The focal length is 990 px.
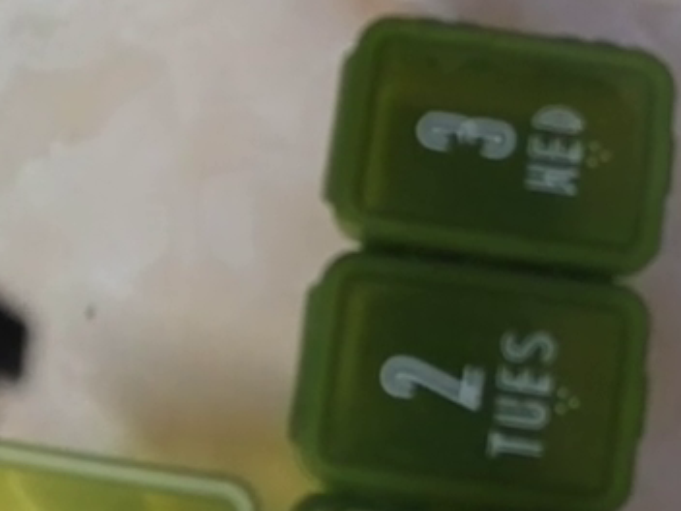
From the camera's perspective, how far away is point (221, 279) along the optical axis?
5.67 inches

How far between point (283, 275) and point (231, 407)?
20 millimetres

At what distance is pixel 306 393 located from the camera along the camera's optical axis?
0.117m

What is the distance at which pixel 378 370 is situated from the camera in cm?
11.5

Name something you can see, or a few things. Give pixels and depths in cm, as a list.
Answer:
- green pill organizer (476, 370): 11.3 cm

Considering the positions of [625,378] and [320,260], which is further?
[320,260]

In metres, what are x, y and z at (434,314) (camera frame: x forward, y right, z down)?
(0.115, 0.011, 0.007)

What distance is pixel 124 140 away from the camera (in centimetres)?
14.9

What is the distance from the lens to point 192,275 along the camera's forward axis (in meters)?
0.145

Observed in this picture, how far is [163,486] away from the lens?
120 mm

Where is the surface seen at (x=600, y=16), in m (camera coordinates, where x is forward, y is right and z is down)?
(0.143, 0.039, -0.036)

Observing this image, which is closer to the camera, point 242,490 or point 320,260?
point 242,490

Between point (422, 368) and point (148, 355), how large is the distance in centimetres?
4.8

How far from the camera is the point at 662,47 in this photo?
0.464 feet

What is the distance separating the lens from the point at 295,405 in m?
0.117

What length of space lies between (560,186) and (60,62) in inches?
3.23

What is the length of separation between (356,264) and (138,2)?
0.063m
